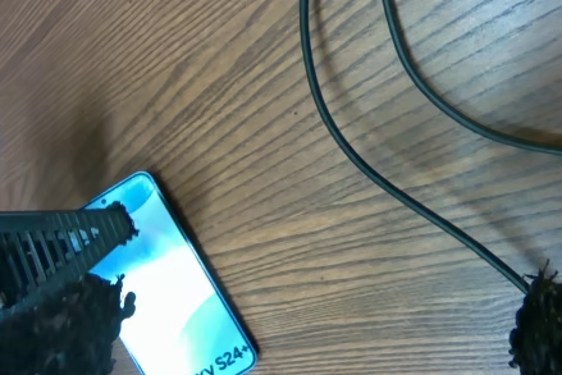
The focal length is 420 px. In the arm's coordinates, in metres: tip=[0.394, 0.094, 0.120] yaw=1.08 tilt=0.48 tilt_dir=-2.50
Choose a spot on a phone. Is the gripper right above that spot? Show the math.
Phone: pixel (187, 341)
Going straight down, the gripper lands at: (436, 162)
Offset right in the picture ≈ -0.172 m
Offset up in the picture ≈ -0.158 m
Picture right, in the arm's axes = (cos(yaw), sin(yaw)) = (cos(1.08), sin(1.08)) = (0.471, 0.882)
Picture up, in the arm's axes = (-sin(yaw), cos(yaw)) = (-0.882, 0.471)
Move = offset right × picture right + offset up × picture up = -0.172 × (0.471, 0.882) + (-0.158) × (-0.882, 0.471) = (0.058, -0.226) m
Target = tip + move = (0.394, 0.094) + (0.058, -0.226) = (0.452, -0.132) m
Distance to move = √(0.058² + (-0.226)²) = 0.233 m
Lined up (within 0.02 m)? 0.233 ≥ 0.02, so no
